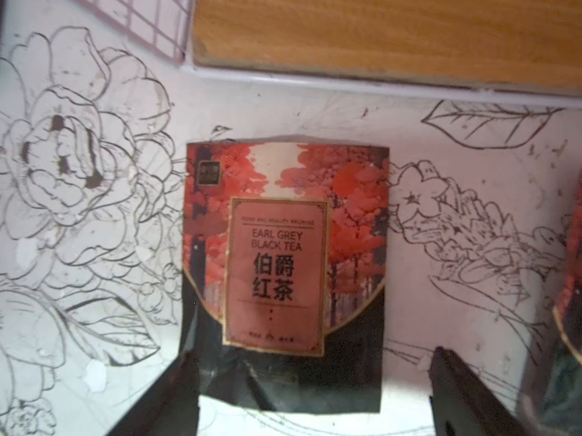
How wide is the reddish-pink label at column 277, row 231, for grasping purposes? Tell me briefly. -> Approximately 3.5 cm.
Along the viewing direction, how far away is the reddish-pink label at column 277, row 231? Tell me briefly. -> That's 12.1 cm.
